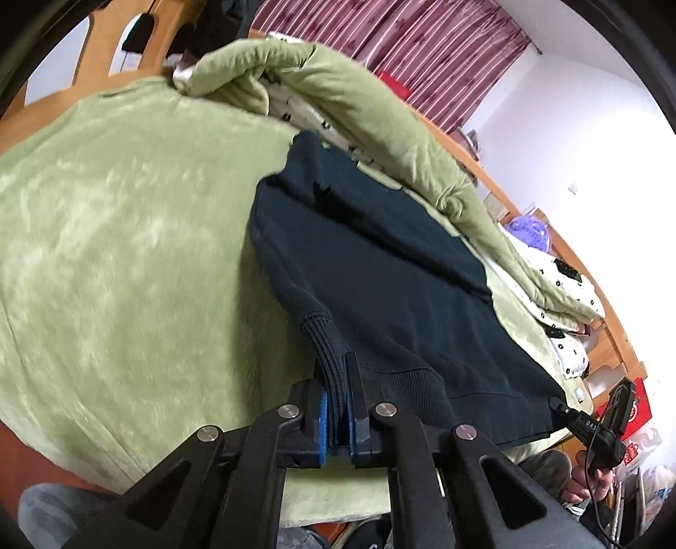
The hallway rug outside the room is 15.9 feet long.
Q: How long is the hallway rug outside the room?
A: 15.9 feet
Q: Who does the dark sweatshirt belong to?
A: Can't tell from the photo.
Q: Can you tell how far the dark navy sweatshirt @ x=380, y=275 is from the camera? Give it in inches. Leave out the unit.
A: 13
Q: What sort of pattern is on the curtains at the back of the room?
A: The curtains have stripes with small dark marks scattered over them.
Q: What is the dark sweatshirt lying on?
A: A green plush bed cover.
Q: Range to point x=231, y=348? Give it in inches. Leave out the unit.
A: 7
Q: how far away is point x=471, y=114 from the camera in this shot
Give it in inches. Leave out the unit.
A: 75
